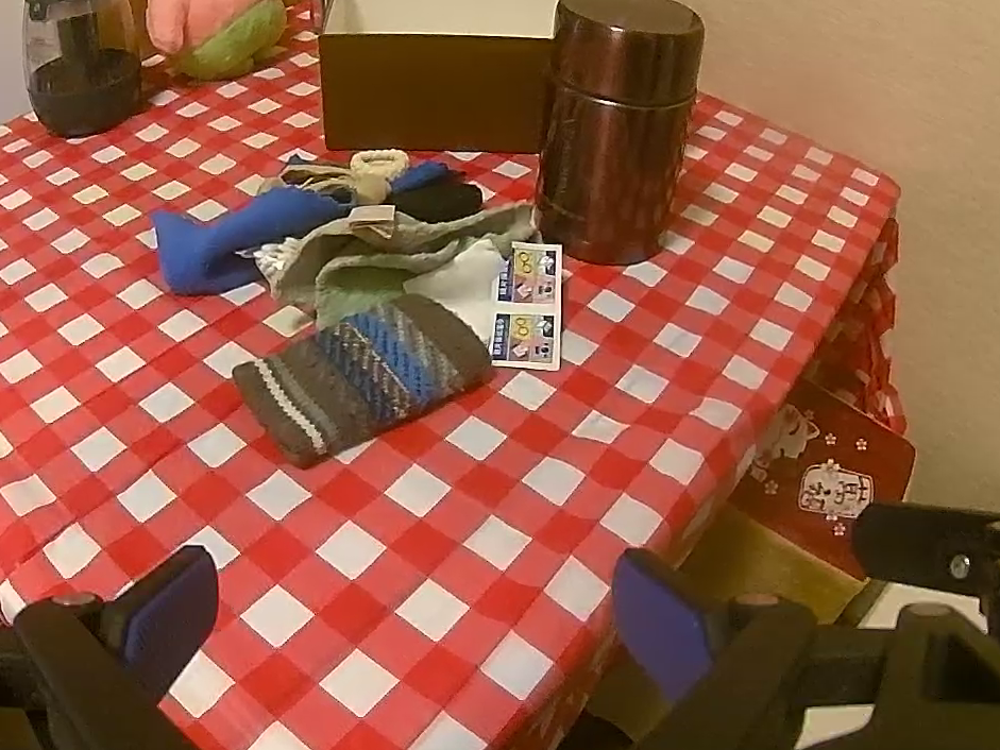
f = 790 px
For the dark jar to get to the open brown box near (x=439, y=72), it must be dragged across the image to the right.
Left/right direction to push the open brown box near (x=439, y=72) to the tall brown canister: right.
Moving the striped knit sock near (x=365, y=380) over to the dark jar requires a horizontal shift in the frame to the left.
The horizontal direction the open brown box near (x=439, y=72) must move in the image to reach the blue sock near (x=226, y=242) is left.
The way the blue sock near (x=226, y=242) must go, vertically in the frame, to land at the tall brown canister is up.
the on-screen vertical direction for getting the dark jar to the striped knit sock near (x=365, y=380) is down
